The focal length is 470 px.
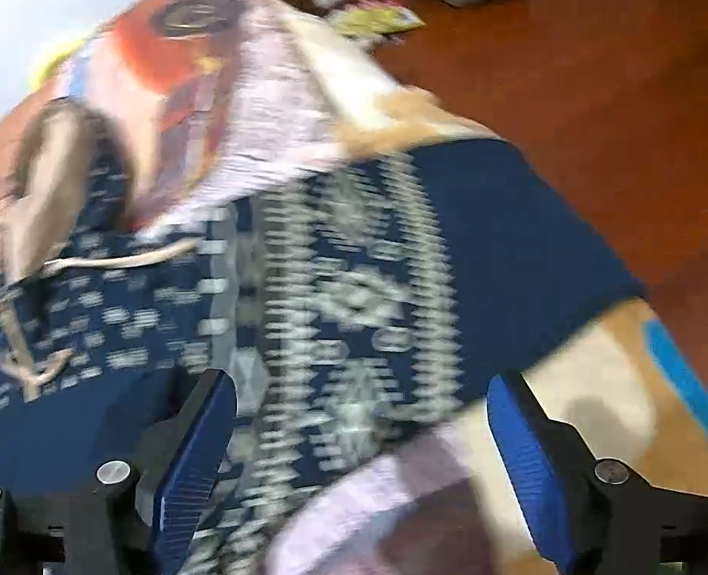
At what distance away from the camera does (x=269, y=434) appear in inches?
7.24

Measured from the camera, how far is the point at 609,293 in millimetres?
200

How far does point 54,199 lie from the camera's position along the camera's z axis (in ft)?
1.190

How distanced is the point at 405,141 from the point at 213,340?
16.1 cm

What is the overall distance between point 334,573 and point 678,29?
1.213 metres

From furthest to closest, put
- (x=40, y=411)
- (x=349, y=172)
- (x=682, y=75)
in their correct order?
(x=682, y=75)
(x=40, y=411)
(x=349, y=172)

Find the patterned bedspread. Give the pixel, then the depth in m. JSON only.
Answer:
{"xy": [243, 105], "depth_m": 0.390}

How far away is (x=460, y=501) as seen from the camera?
15.0 centimetres

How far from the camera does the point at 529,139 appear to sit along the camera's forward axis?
82.9 cm

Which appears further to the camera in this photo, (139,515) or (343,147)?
(343,147)

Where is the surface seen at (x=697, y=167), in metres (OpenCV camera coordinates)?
(0.610, -0.205, 0.644)

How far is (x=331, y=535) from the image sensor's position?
6.36 inches

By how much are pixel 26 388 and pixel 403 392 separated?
311 mm

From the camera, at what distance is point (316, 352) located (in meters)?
0.196

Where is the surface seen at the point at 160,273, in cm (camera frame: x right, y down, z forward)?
(-11.5, -0.8, 26.0)

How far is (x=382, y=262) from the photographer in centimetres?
21.4

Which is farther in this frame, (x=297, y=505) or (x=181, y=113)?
(x=181, y=113)

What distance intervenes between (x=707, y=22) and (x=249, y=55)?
1077mm
